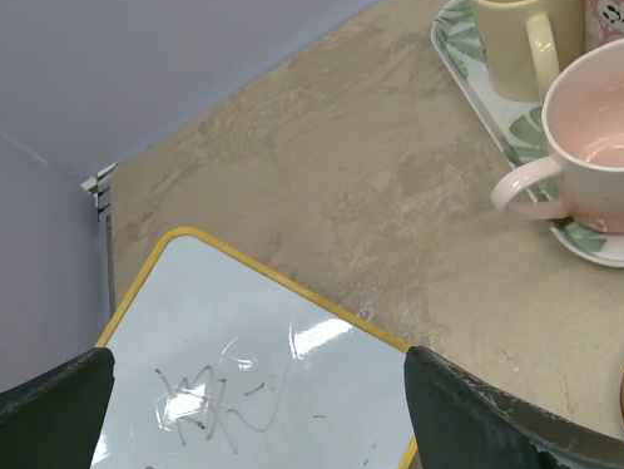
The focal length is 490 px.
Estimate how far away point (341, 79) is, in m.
0.508
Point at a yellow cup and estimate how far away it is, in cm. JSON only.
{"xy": [530, 11], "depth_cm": 31.4}
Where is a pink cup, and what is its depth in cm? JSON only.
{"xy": [610, 109], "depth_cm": 31.2}
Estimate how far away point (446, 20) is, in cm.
45.4
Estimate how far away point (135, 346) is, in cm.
31.3
